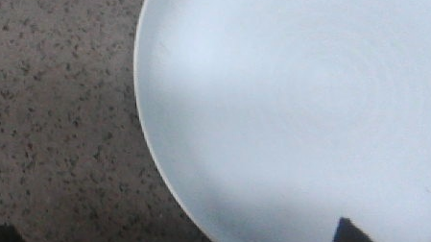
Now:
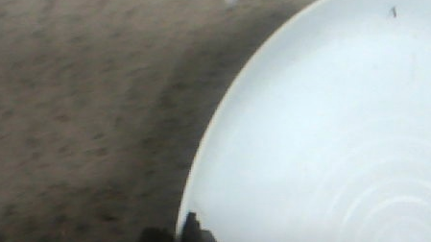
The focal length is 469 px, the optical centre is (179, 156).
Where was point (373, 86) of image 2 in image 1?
out of view
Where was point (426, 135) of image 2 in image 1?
out of view
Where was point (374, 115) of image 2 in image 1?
out of view
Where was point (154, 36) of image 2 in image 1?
out of view
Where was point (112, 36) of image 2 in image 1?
out of view
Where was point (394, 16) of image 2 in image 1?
out of view
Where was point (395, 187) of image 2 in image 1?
out of view
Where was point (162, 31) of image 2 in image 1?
out of view
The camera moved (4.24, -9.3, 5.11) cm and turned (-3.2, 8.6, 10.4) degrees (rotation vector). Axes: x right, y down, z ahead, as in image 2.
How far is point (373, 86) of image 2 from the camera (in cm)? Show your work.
Same point in image 1: out of view, so can't triangulate
Depth by eye: about 17.7 cm
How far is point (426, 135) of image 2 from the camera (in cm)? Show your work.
Same point in image 1: out of view, so can't triangulate
Depth by eye: about 18.3 cm
